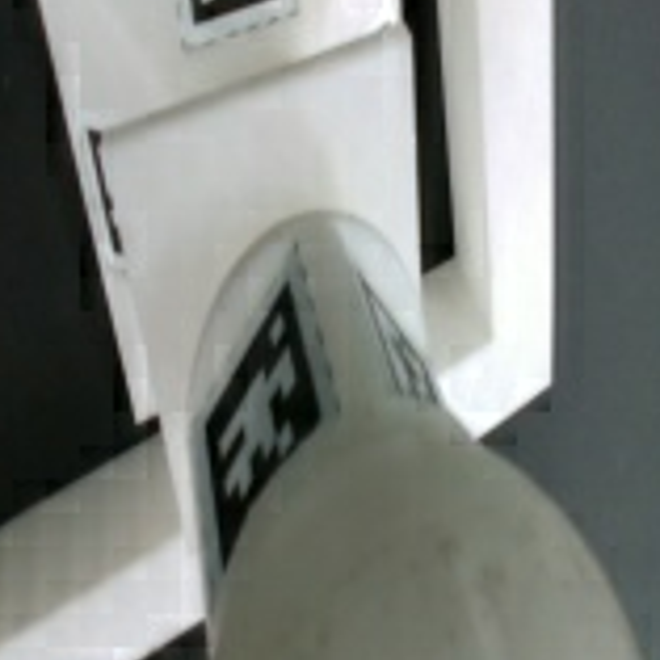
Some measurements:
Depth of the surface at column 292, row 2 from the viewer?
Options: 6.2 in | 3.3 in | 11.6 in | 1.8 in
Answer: 6.2 in
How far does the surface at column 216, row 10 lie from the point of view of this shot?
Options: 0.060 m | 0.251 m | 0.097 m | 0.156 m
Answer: 0.156 m
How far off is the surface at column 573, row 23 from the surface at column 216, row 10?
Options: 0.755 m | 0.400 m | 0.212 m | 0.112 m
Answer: 0.112 m
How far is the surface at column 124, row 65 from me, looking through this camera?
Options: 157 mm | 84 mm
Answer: 157 mm
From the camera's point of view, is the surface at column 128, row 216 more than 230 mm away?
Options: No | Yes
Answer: No
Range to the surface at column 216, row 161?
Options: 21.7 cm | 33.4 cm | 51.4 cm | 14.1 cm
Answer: 14.1 cm
